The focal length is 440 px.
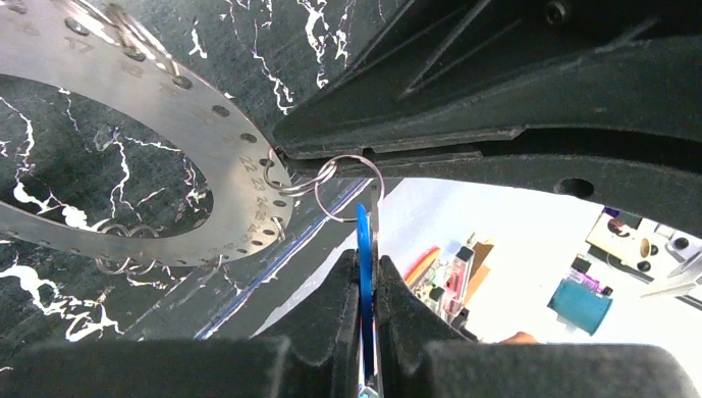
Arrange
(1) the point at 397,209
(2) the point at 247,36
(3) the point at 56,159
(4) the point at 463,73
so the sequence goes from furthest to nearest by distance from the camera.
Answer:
(1) the point at 397,209
(2) the point at 247,36
(3) the point at 56,159
(4) the point at 463,73

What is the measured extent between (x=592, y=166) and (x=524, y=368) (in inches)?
3.39

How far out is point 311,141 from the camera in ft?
0.39

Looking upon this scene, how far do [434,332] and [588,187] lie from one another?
0.06 metres

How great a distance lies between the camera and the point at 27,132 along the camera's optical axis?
18.2 centimetres

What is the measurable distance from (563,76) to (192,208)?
23.1cm

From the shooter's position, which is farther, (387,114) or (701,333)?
(701,333)

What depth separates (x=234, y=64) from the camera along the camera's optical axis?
246mm

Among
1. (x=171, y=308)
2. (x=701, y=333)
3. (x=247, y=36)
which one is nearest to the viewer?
(x=247, y=36)

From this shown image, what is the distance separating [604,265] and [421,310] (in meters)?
3.12

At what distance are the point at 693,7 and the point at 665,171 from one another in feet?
0.11

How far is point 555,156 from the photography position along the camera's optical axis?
0.340ft

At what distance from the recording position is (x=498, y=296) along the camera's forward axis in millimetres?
2598

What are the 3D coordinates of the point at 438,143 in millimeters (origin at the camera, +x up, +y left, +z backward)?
(14, -22, -112)

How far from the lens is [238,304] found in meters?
0.35

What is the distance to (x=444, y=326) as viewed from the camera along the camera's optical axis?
8.1 cm

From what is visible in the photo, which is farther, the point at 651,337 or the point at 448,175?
the point at 651,337

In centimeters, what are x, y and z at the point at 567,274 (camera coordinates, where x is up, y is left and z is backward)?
(-45.2, -130.6, -257.8)

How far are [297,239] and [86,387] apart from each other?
350 millimetres

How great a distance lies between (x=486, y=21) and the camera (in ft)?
0.38

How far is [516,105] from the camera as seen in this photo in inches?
3.84

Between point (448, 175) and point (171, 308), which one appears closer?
point (448, 175)

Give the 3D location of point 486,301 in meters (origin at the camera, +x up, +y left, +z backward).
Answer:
(-0.618, -0.819, -2.605)
